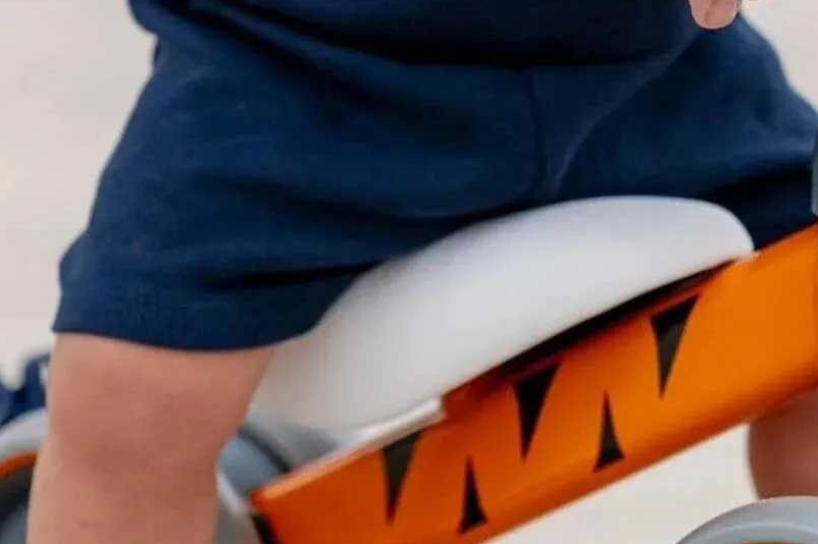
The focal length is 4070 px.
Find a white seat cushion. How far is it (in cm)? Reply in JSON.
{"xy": [486, 303], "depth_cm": 146.5}
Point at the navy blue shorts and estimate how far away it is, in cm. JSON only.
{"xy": [390, 161], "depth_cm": 146.8}
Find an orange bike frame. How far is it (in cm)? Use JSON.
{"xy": [619, 406], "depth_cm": 147.8}
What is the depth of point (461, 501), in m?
1.52
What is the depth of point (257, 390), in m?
1.51
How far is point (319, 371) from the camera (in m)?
1.50
